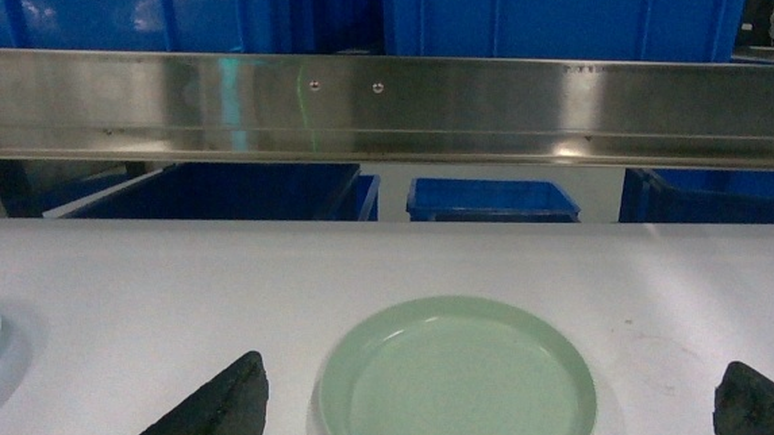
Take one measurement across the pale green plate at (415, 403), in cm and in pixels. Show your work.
Physical size: about 18.2 cm
Endpoints: (316, 403), (597, 403)
Size in the image = 597 - 316 = 281 px
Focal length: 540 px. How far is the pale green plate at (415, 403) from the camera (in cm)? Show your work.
Distance from the camera = focal length * physical size / size in the image = 540 * 18.2 / 281 = 35.0 cm
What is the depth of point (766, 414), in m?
0.085
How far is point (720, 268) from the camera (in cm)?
53.7
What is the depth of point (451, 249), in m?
0.558
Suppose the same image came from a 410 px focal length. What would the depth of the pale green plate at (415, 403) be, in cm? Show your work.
Distance from the camera = focal length * physical size / size in the image = 410 * 18.2 / 281 = 26.6 cm
